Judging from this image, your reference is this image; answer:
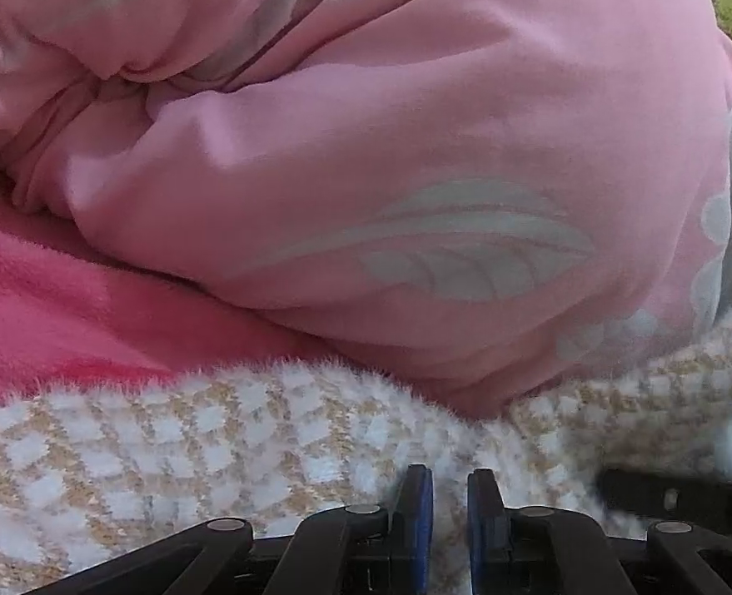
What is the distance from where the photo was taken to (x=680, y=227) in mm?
178

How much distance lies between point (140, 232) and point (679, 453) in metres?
0.197

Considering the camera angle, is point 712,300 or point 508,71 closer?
point 508,71

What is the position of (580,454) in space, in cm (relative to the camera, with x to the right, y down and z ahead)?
(7.4, 5.4, 20.1)

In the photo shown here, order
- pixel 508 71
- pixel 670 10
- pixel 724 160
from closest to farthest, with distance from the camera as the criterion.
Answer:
pixel 508 71 < pixel 670 10 < pixel 724 160

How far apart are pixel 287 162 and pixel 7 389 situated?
8.7cm

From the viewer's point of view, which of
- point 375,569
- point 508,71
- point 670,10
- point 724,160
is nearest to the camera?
point 375,569

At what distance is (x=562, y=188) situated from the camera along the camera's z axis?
15.5 centimetres

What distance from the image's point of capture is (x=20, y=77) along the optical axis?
0.436 ft

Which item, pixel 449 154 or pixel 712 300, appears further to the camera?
pixel 712 300

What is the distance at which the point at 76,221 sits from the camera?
166 millimetres

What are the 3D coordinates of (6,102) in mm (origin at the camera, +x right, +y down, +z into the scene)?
(-94, -51, 135)

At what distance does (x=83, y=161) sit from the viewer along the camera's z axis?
162 mm

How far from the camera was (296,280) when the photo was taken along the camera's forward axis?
171 mm

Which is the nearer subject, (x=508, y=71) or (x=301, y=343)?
(x=508, y=71)

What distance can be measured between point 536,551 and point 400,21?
0.131 m

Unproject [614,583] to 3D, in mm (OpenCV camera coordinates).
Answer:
(32, 38, 71)

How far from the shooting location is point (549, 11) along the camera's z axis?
0.478 feet

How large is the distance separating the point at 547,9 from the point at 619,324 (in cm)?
9.9

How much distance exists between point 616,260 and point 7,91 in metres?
0.173

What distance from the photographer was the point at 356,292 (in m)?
0.171

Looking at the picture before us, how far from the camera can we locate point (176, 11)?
14.2 cm

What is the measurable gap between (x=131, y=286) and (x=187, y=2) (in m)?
0.080
